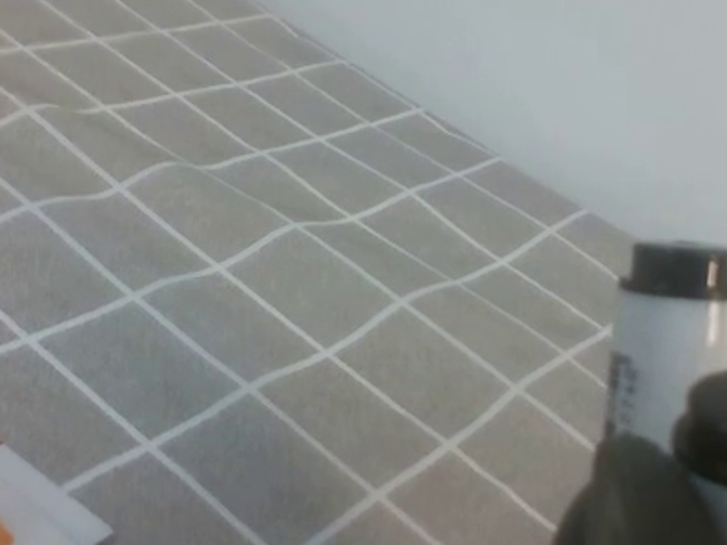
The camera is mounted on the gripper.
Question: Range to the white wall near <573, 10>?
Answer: 0.496 m

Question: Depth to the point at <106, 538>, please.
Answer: 0.251 m

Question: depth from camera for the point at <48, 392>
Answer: 0.284 m

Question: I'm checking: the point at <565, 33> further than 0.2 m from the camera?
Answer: yes

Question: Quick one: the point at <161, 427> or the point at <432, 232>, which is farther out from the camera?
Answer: the point at <432, 232>

